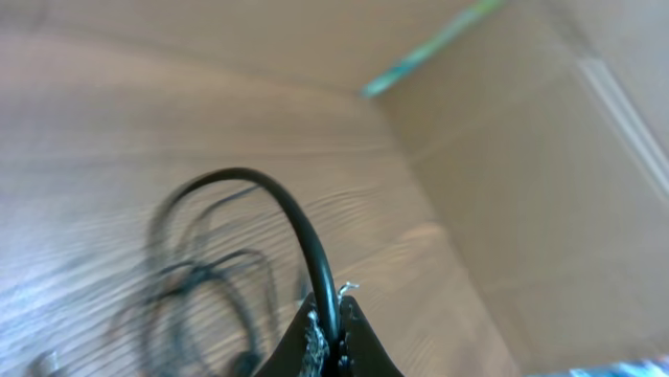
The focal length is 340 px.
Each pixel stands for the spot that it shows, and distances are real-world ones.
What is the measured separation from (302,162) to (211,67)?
20.3 cm

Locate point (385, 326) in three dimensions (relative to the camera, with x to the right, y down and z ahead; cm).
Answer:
(7.8, 21.4, 53.0)

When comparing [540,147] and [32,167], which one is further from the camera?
[540,147]

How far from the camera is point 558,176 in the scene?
28.70 inches

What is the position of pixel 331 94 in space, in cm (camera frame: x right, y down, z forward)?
(-0.8, -21.4, 77.0)

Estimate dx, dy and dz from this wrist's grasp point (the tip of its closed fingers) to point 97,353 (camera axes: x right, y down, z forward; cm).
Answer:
(-18.6, 9.5, 16.8)

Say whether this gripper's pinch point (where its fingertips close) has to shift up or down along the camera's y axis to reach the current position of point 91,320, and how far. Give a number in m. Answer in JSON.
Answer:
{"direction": "down", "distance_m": 0.072}

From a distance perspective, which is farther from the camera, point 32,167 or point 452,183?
point 452,183

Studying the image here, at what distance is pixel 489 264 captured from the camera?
0.834m

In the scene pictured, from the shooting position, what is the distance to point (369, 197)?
67.8 cm

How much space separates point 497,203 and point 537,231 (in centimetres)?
10.5

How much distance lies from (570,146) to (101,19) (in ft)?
2.741

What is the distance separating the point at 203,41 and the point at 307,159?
0.239 m

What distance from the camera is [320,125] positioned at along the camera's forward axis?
67.3cm

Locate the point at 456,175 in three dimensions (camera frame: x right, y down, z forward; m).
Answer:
(0.302, -0.034, 0.849)

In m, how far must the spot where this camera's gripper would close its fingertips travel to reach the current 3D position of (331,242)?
0.438

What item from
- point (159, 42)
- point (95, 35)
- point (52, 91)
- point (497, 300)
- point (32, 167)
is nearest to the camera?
point (32, 167)

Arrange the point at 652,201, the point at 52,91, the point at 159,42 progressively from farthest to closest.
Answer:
1. the point at 652,201
2. the point at 159,42
3. the point at 52,91

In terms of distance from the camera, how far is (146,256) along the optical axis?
32.4 centimetres

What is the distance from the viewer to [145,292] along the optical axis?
1.012 ft

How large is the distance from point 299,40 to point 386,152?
35.6 cm

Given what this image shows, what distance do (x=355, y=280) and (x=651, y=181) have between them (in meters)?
0.609

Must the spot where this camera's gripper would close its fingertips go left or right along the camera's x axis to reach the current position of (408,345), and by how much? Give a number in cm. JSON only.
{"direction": "right", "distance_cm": 11.9}

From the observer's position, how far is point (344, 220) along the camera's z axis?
1.911 feet

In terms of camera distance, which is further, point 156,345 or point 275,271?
point 275,271

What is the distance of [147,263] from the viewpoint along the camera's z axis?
0.322m

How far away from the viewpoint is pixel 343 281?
1.668 ft
